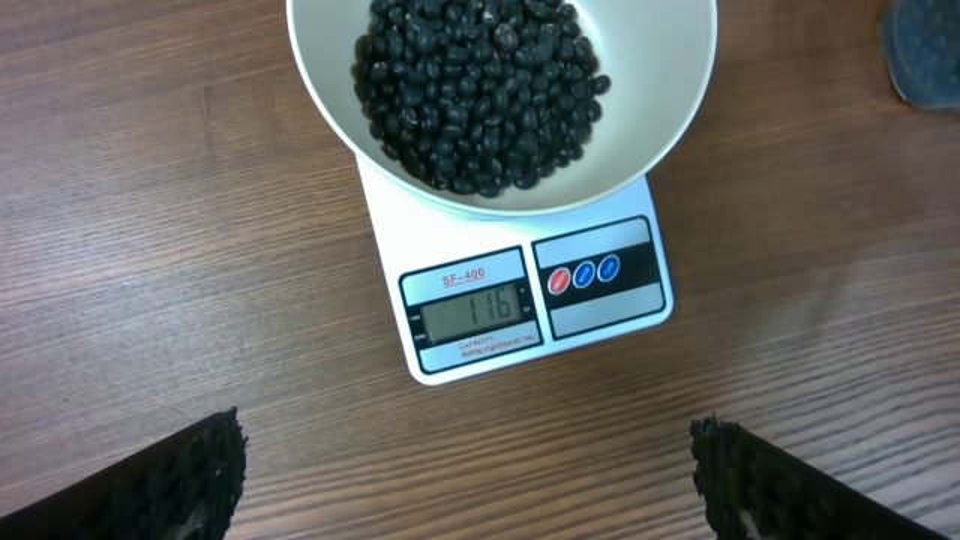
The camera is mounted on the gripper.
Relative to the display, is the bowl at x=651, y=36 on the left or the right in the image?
right
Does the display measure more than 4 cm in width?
no
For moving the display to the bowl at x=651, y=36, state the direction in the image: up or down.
up
